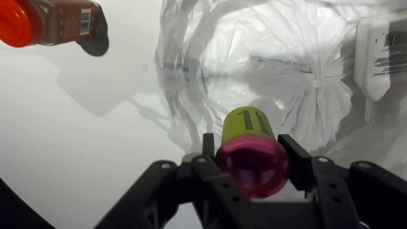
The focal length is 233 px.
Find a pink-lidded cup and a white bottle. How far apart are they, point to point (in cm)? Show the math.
Pink-lidded cup: at (249, 127), depth ~ 15.5 cm
White bottle: at (377, 57), depth ~ 22.9 cm
Gap across the image ~ 15.3 cm
Depth gap = 22.9 - 15.5 = 7.4 cm
Distance = sqrt(gap across the image**2 + depth gap**2) = sqrt(15.3**2 + 7.4**2) = 17.0 cm
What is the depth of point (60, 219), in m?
0.52
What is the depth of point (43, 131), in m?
0.41
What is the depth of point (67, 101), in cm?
37.1
